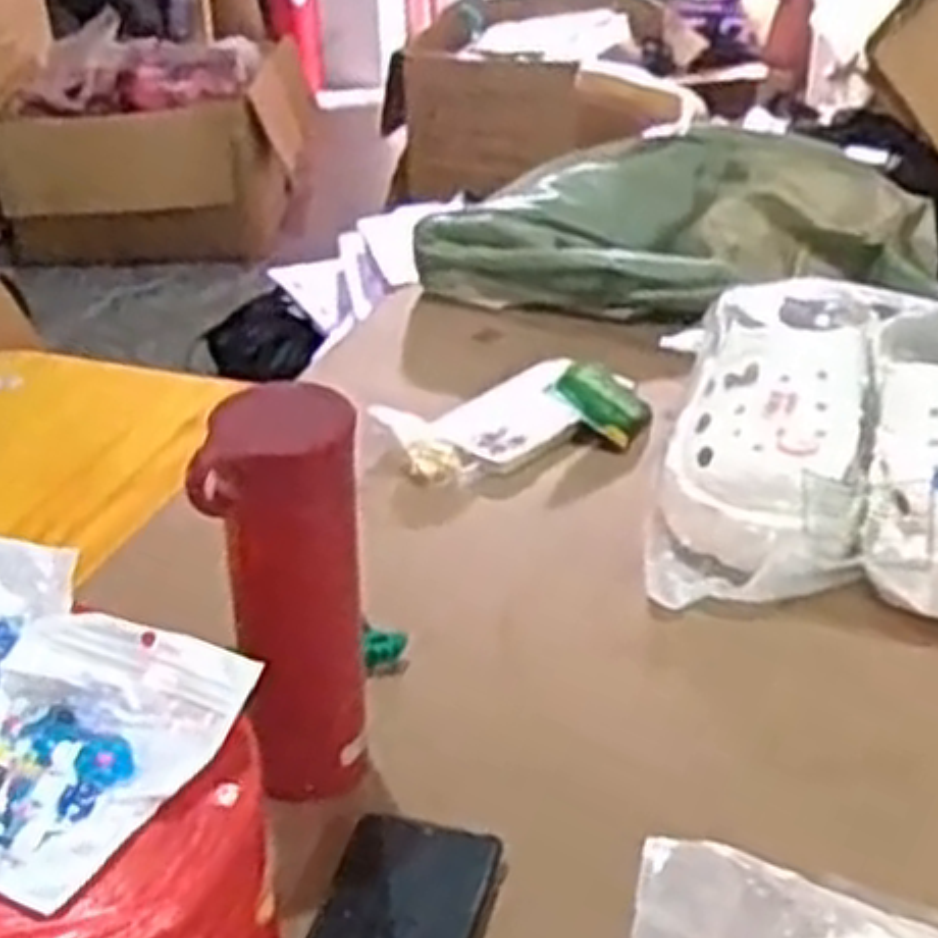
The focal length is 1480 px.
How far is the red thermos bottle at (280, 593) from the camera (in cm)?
71.6
